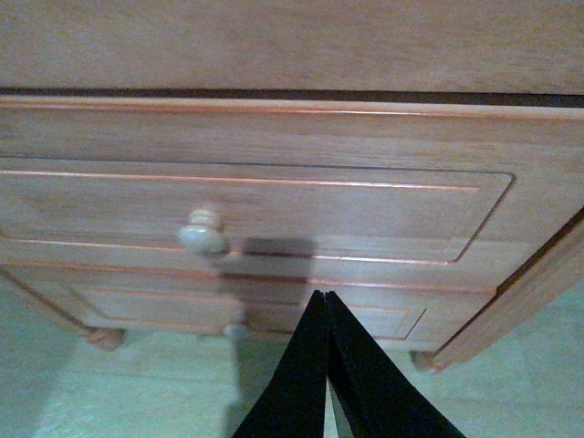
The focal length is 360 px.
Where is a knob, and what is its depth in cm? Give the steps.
Pixel: (202, 237)
Edges: (180, 242), (221, 228)
Span in the image = √((221 - 180)² + (242 - 228)²) = 43 px
True span ≈ 2.3 cm
Depth = focal length × true span / span in the image = 360 × 2.3 / 43 = 19.3 cm
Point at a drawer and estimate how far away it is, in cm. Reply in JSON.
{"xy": [179, 301], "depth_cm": 29.7}
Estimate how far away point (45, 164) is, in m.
0.167
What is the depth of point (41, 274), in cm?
27.3
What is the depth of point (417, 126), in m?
0.132
